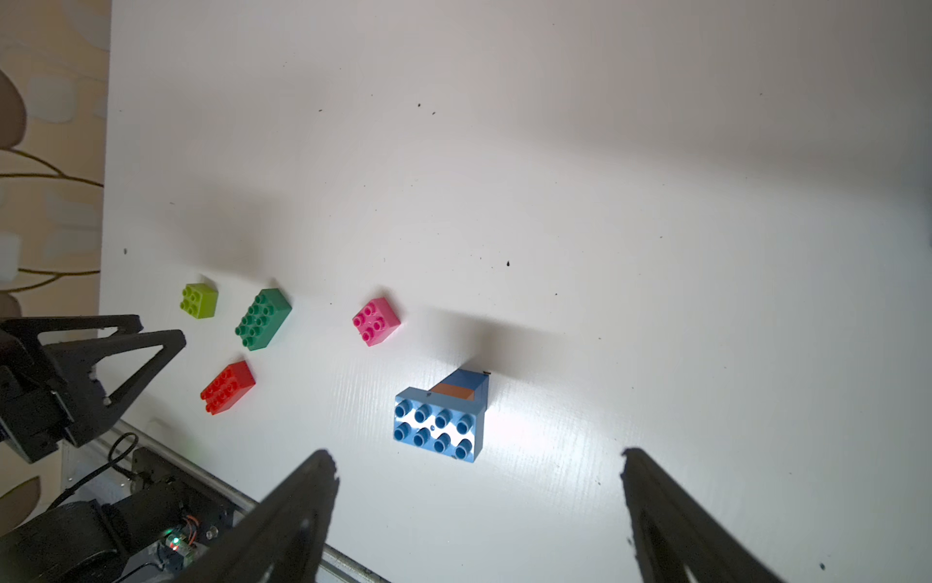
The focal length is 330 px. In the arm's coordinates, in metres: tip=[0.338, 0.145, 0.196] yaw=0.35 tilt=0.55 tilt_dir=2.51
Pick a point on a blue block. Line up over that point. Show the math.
Blue block: at (438, 421)
Spot straight below the gripper: (543, 349)
Gap right in the image: about -0.062 m
Gap up in the image: about -0.037 m
Image right, in the arm's axes = (cos(yaw), sin(yaw)) = (cos(0.35), sin(0.35)) = (0.939, 0.343)
Image up, in the arm's axes = (-sin(yaw), cos(yaw)) = (-0.343, 0.939)
Move = gap right * image right + gap up * image up = -0.062 * (0.939, 0.343) + (-0.037) * (-0.343, 0.939) = (-0.046, -0.056) m
Goal = tip + move = (0.338, 0.145) + (-0.046, -0.056) = (0.292, 0.089) m
Length of the move = sqrt((-0.046)^2 + (-0.056)^2) = 0.072 m
Lined up before moving (within 0.02 m)? 0.072 >= 0.02, so no
